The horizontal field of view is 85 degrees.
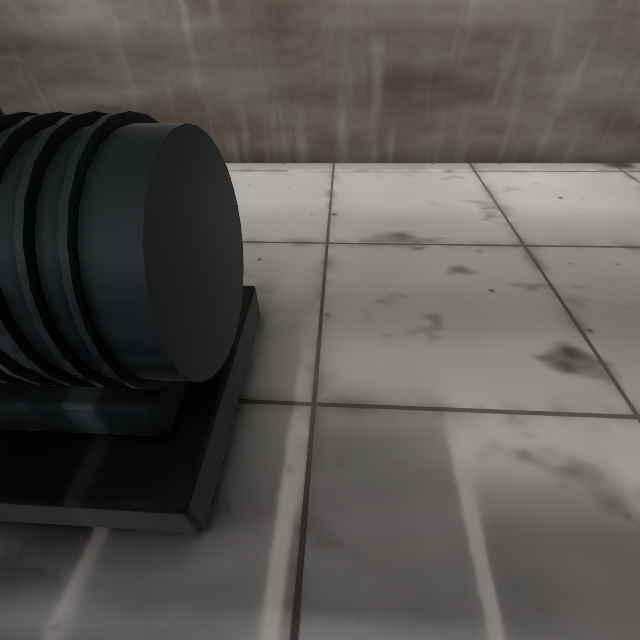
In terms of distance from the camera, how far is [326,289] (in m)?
0.468

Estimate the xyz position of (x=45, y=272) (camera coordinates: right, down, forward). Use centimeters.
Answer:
(-12.5, -2.2, 15.8)

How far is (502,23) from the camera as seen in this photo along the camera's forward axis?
0.612m

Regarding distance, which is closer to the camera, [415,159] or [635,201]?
[635,201]

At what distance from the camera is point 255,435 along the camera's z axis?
12.54 inches

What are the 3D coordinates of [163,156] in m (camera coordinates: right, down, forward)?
(-0.076, -0.079, 0.169)

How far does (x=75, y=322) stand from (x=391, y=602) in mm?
255

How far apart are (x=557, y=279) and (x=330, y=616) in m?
0.471

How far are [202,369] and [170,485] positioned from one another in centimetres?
8.8

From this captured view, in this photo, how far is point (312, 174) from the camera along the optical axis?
750 mm

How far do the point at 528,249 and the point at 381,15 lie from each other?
486mm

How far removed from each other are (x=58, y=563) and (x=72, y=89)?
0.870 metres

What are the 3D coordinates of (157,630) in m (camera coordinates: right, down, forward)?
(-0.104, 0.199, 0.223)

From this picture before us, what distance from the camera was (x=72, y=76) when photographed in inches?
27.83

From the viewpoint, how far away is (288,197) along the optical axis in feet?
2.203

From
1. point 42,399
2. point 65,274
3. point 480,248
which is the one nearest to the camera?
point 65,274

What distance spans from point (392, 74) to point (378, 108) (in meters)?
0.061

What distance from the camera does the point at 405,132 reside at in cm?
74.2

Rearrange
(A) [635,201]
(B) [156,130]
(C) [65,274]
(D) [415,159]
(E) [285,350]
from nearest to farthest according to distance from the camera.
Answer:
(C) [65,274] → (B) [156,130] → (E) [285,350] → (A) [635,201] → (D) [415,159]

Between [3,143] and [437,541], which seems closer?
[3,143]

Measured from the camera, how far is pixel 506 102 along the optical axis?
69.4 centimetres

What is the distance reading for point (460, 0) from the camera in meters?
0.595

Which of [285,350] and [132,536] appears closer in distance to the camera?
[132,536]
